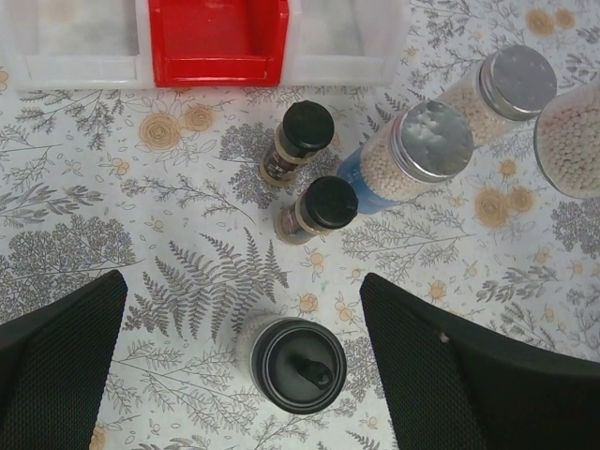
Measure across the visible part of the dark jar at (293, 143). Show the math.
Actual size ≈ 3.7 cm
Opposite edges: (275, 133), (315, 156)
Size in the image = √((315 - 275)² + (156 - 133)²) = 46 px
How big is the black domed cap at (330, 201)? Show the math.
Actual size ≈ 4.0 cm
Opposite edges: (330, 176), (330, 229)
Size in the image = 229 - 176 = 53 px
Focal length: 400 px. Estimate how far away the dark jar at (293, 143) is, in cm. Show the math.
Depth = focal length · actual size / size in the image = 400 · 3.7 / 46 = 32.2 cm
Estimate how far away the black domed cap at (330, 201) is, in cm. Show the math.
Depth = focal length · actual size / size in the image = 400 · 4.0 / 53 = 30.2 cm
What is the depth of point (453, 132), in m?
0.27
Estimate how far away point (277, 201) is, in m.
0.40
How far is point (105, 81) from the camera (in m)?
0.36
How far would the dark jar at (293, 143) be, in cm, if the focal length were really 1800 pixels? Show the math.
Depth = focal length · actual size / size in the image = 1800 · 3.7 / 46 = 144.8 cm
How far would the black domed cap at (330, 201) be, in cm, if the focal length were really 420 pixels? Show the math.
Depth = focal length · actual size / size in the image = 420 · 4.0 / 53 = 31.7 cm
